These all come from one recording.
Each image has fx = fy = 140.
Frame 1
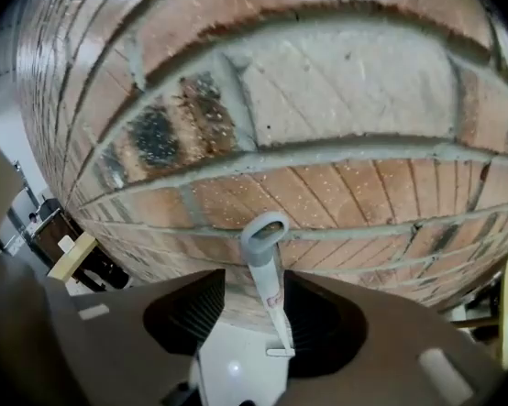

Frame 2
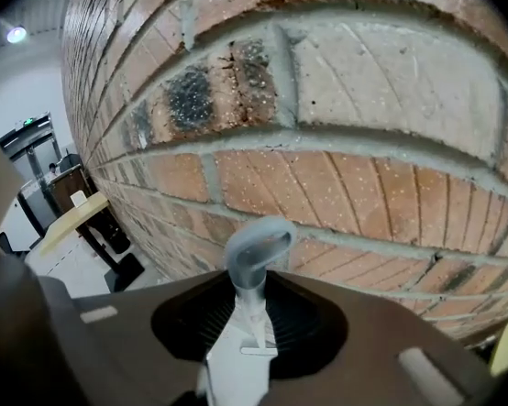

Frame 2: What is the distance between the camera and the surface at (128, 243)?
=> 48.1 inches
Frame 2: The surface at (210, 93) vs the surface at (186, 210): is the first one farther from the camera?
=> No
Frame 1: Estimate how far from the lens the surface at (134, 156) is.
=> 3.7 inches
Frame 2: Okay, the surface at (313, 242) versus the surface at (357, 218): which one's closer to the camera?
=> The surface at (357, 218)
